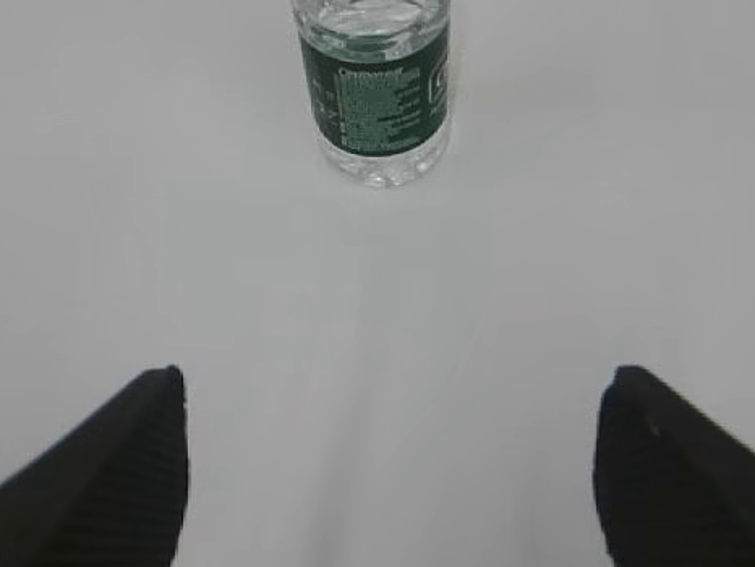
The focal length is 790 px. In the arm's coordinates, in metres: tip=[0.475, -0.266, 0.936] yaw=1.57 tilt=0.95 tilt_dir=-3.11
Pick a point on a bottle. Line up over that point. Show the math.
Bottle: at (370, 29)
Spot straight below the gripper: (397, 553)
Error right in the image ~ -0.006 m
Error up in the image ~ 0.158 m
Image right, in the arm's axes = (cos(yaw), sin(yaw)) = (cos(1.57), sin(1.57)) = (0.001, 1.000)
Image up, in the arm's axes = (-sin(yaw), cos(yaw)) = (-1.000, 0.001)
Move = error right * image right + error up * image up = -0.006 * (0.001, 1.000) + 0.158 * (-1.000, 0.001) = (-0.158, -0.006) m
Target = tip + move = (0.475, -0.266) + (-0.158, -0.006) = (0.317, -0.272) m
Distance to move = sqrt((-0.158)**2 + (-0.006)**2) = 0.158 m
Lined up already (within 0.02 m)? 0.158 >= 0.02, so no
